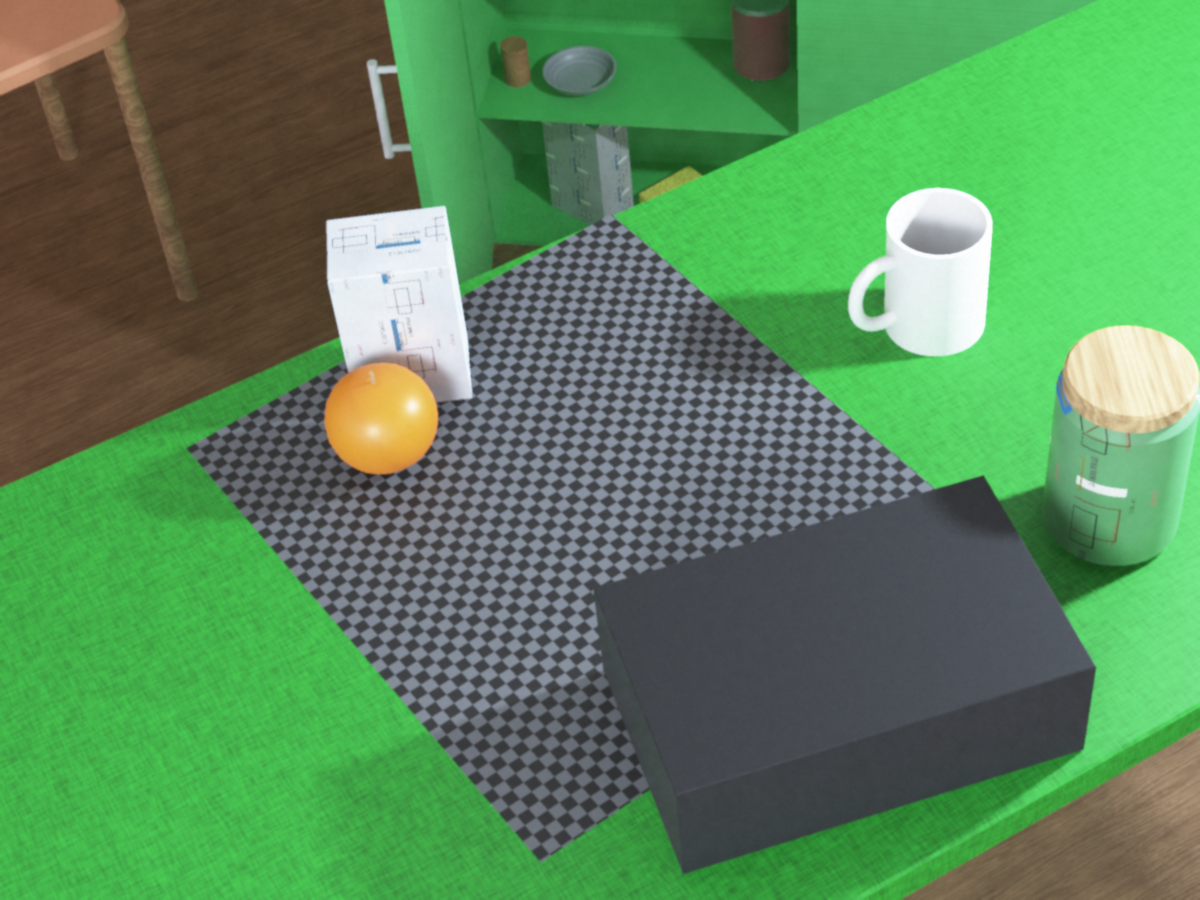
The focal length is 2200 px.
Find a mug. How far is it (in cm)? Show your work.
Location: (927, 285)
Opposite edges: (900, 345), (969, 195)
Apparent size = √((969 - 900)² + (345 - 195)²) = 165 px
Actual size ≈ 11.7 cm
Distance from the camera = focal length × actual size / apparent size = 2200 × 11.7 / 165 = 156.0 cm
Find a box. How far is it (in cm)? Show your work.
Location: (841, 671)
Opposite edges: (628, 734), (1056, 601)
Apparent size = √((1056 - 628)² + (734 - 601)²) = 448 px
Actual size ≈ 26.9 cm
Distance from the camera = focal length × actual size / apparent size = 2200 × 26.9 / 448 = 132.1 cm
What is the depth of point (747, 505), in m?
1.495
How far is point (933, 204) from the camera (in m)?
1.561
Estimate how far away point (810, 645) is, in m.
1.305
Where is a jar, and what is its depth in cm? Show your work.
Location: (1120, 445)
Opposite edges: (1109, 564), (1135, 327)
Apparent size = √((1135 - 1109)² + (564 - 327)²) = 238 px
Actual size ≈ 15.7 cm
Distance from the camera = focal length × actual size / apparent size = 2200 × 15.7 / 238 = 145.1 cm
